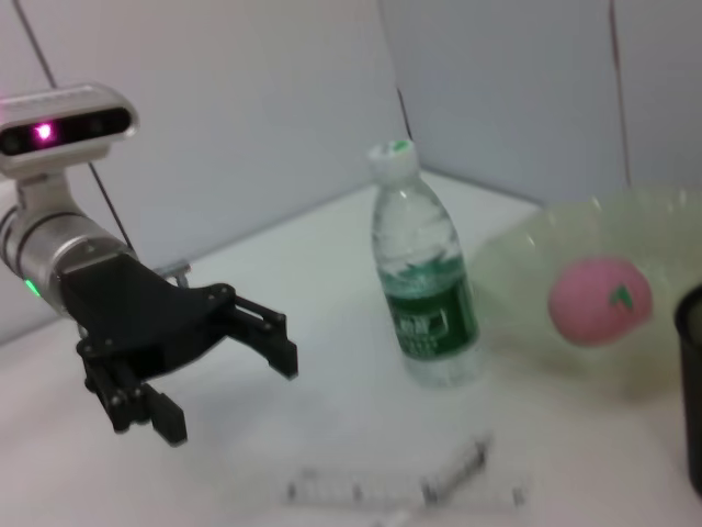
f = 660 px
### What's the distance from my viewpoint to the ruler at [407, 483]?
The camera depth at the ruler at [407, 483] is 406mm.

### the spot at pixel [614, 44] or the bottle at [422, 286] nearer to camera
Between the spot at pixel [614, 44] and the bottle at [422, 286], the one more in the foreground is the bottle at [422, 286].

### I need to know which of the spot at pixel [370, 30] and the spot at pixel [426, 339] is farther from the camera.
Of the spot at pixel [370, 30] and the spot at pixel [426, 339], the more distant from the viewpoint is the spot at pixel [370, 30].

### How far do you reckon the bottle at [422, 286] is from the ruler at [407, 483]?
Straight-line distance, the bottle at [422, 286] to the ruler at [407, 483]: 123mm.

### Compute the depth of the spot at pixel [104, 455] in camera coordinates.
In this image, the depth of the spot at pixel [104, 455] is roughly 520mm.

### What's the distance to the spot at pixel [486, 103] from the camera position?
The spot at pixel [486, 103] sits 726mm from the camera.

### depth from camera for the spot at pixel [496, 92]
Looking through the camera, the spot at pixel [496, 92] is about 701mm away.

### Please determine how far apart the spot at pixel [496, 92] and the spot at pixel [370, 30] are.
The estimated distance from the spot at pixel [370, 30] to the spot at pixel [496, 92] is 237mm.

